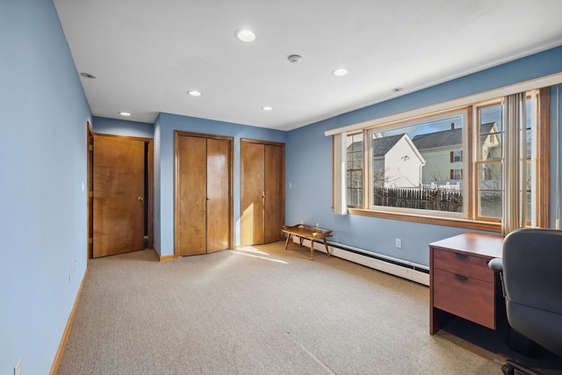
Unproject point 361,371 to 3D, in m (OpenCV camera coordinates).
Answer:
(0.53, 1.21, 1.71)

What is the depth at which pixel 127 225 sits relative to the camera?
4648mm

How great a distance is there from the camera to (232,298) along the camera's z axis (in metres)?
2.80

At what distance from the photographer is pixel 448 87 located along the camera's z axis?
289 cm

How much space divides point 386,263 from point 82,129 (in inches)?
167

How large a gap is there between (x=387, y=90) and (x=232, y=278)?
10.1 ft

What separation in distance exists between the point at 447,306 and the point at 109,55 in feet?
11.7

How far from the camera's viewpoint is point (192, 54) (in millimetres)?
2338

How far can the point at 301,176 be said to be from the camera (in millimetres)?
5125

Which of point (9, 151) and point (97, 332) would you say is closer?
point (9, 151)

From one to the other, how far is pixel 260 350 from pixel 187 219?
293 cm

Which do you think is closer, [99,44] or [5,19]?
[5,19]

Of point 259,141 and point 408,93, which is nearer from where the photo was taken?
point 408,93

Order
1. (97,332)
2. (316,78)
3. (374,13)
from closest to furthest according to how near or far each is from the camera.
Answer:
1. (374,13)
2. (97,332)
3. (316,78)

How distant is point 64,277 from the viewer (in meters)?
2.13

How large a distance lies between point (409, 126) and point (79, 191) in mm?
4172

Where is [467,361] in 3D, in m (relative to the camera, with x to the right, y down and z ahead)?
(1.29, 1.20, 1.79)

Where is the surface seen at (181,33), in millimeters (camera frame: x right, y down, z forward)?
(-767, -1182, 2004)

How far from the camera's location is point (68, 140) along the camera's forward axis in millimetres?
2355

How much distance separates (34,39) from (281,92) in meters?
2.35

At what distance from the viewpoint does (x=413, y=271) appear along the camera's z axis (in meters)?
3.21

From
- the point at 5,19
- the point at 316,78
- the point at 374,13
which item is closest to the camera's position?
the point at 5,19

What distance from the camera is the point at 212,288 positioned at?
3.05 m
